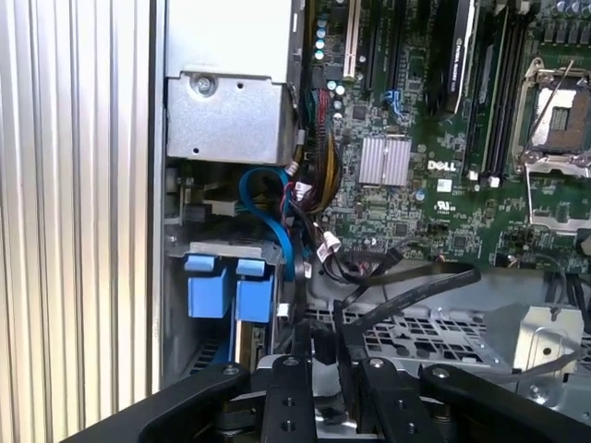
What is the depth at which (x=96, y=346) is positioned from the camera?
1.325 ft

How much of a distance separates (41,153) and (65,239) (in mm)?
92

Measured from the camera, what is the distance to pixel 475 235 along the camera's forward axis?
35.1 cm

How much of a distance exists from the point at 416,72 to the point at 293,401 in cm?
31.6

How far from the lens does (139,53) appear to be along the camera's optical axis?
1.166ft

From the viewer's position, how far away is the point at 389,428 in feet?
0.266

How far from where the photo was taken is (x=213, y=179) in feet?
0.863

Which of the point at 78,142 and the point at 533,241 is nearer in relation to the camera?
the point at 533,241

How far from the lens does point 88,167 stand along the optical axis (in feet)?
1.222

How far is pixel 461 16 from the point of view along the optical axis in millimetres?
253

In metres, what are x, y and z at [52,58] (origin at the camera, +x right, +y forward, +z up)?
(-0.241, 0.357, 0.165)

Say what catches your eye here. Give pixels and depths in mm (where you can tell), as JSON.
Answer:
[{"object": "disk", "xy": [256, 297], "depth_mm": 225}, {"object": "black wire", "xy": [416, 291]}]

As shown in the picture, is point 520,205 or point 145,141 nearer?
point 520,205

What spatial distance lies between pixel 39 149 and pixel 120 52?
132 mm

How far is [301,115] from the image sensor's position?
327 mm

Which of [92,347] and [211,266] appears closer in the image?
[211,266]

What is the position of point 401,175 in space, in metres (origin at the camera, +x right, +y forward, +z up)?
(0.097, 0.335, 0.046)

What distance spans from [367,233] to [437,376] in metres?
0.248
